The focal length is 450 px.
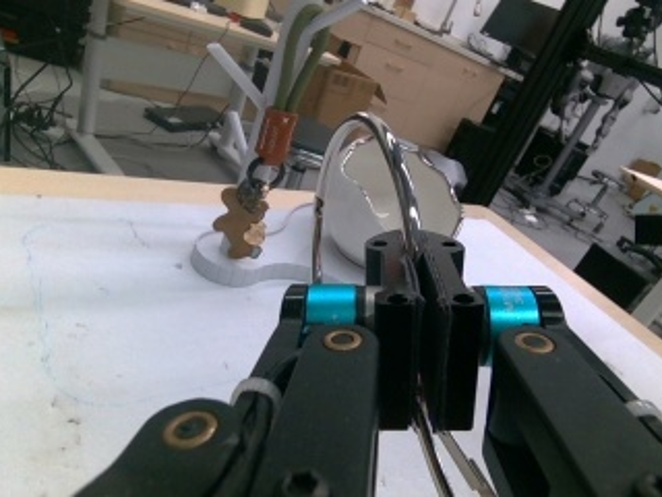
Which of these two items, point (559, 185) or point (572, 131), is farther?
point (559, 185)

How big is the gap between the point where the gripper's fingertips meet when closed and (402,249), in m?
0.011

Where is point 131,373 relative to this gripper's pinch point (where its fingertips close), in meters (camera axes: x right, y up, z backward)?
(-0.128, -0.063, -0.143)

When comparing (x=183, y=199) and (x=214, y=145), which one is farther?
(x=214, y=145)

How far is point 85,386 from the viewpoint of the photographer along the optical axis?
0.785 feet

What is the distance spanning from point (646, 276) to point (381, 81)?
189.4 cm

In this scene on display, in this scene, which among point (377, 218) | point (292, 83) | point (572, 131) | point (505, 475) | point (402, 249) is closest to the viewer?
point (505, 475)

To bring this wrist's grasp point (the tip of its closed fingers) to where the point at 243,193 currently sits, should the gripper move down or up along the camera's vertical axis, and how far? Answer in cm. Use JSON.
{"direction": "up", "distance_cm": 4.4}

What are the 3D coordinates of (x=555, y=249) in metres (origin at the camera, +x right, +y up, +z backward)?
(1.434, -0.006, -2.753)

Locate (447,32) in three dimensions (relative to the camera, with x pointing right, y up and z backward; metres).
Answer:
(0.908, 1.677, -3.391)

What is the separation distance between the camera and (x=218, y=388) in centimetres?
26.5

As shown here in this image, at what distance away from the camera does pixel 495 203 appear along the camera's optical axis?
3.046 metres

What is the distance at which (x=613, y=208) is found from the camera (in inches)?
173.17

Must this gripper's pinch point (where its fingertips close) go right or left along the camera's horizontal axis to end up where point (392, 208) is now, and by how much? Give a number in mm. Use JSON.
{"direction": "right", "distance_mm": 45}

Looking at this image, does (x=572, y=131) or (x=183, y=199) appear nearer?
(x=183, y=199)

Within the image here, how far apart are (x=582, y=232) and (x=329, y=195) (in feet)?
11.700

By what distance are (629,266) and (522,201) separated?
1.513 m

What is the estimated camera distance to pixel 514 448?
0.070 m

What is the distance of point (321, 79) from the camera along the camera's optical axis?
220.0 cm

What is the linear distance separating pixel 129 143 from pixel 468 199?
1.383 metres

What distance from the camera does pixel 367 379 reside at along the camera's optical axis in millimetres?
62

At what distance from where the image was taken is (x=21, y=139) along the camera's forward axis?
1.604 m

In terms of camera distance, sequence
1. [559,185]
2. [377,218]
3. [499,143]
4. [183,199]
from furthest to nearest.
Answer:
[559,185] > [499,143] > [183,199] > [377,218]

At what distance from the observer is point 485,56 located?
334.6 cm

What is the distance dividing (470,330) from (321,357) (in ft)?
0.091

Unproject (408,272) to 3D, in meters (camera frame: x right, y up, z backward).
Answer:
(0.017, -0.005, -0.094)

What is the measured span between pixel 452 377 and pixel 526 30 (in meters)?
4.093
